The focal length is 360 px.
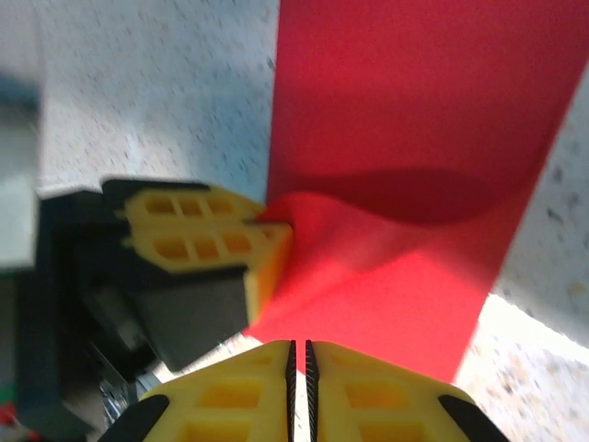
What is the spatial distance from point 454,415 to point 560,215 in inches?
2.41

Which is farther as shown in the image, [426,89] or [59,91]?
[59,91]

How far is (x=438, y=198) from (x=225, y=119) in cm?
10.5

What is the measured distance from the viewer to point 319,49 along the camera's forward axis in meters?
0.125

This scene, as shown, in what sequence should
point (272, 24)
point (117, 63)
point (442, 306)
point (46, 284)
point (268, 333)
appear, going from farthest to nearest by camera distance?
point (117, 63) > point (268, 333) > point (272, 24) > point (442, 306) > point (46, 284)

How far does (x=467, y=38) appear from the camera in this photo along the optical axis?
0.093 meters

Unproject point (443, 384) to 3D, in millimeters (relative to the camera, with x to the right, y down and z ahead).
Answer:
(27, 29, 66)

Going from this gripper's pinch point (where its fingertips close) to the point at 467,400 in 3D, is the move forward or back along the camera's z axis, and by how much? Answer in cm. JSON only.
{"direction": "back", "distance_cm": 3.2}

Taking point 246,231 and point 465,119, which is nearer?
point 465,119

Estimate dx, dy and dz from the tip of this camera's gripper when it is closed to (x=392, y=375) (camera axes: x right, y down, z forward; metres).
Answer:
(0.017, -0.005, -0.023)

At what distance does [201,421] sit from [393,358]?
0.312 ft

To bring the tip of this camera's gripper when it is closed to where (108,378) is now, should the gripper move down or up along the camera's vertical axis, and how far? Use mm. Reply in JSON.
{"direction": "down", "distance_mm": 18}

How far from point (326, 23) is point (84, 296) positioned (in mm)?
113

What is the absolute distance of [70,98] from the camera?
0.992 ft

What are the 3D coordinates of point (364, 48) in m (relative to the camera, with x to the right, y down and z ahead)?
(0.022, -0.056, 0.113)

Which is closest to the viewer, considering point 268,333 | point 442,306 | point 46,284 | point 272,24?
point 46,284

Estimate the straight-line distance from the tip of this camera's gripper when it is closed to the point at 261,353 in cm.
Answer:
1.6

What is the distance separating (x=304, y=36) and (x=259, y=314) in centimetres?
10.3

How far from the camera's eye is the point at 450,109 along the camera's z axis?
10.0cm

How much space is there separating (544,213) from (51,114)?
410 mm

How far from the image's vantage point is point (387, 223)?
11.7 centimetres

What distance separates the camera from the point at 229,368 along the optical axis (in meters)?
0.073

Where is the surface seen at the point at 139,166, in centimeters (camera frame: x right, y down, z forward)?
(-10.5, -3.9, 24.1)

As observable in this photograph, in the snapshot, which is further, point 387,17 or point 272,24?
point 272,24

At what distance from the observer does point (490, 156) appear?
96 millimetres

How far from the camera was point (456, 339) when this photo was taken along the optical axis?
0.115 metres

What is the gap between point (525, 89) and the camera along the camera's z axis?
0.087 meters
